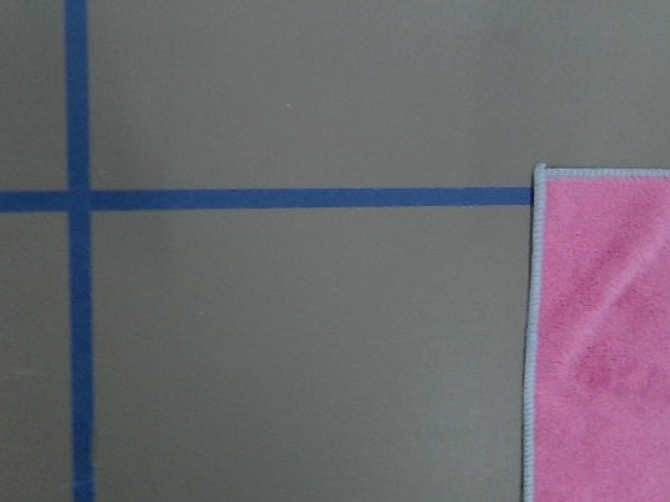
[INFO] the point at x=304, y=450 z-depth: 307 millimeters
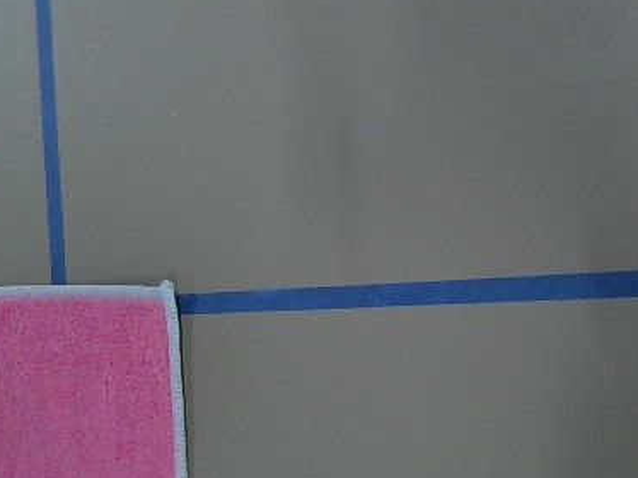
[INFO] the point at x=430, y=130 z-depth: 330 millimeters
